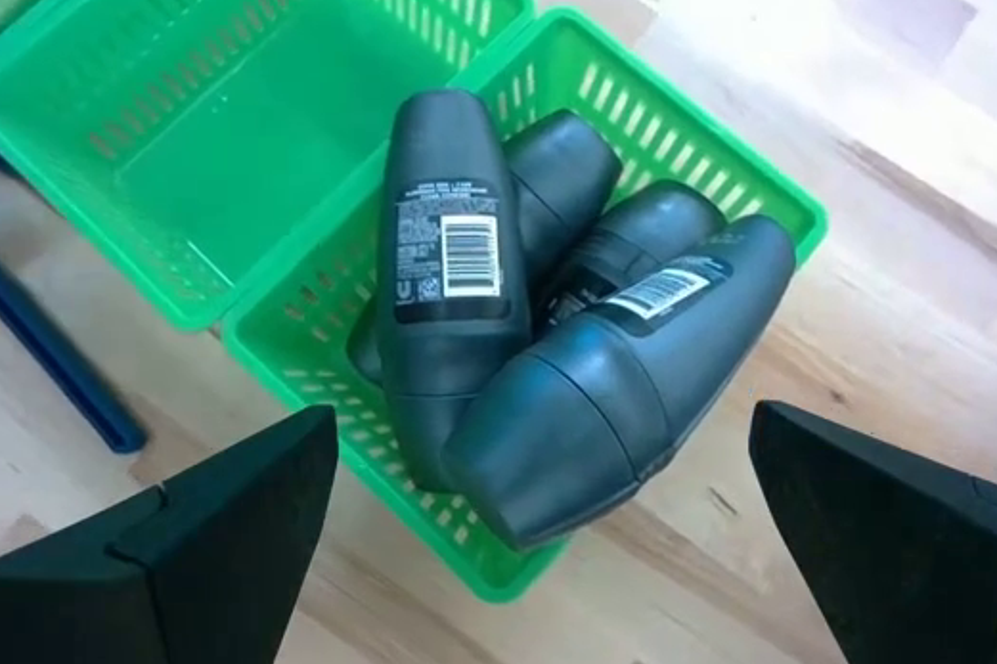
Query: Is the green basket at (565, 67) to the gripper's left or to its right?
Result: Should be right.
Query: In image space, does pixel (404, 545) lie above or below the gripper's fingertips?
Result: In the picture, pixel (404, 545) is below the gripper's fingertips.
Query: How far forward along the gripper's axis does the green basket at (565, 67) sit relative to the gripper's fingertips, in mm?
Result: 136 millimeters forward.
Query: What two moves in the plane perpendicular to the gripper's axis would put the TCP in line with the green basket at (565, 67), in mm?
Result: Move 11 millimeters right and 66 millimeters up.
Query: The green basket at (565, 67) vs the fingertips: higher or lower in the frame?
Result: In the frame, the green basket at (565, 67) appears higher than the fingertips.
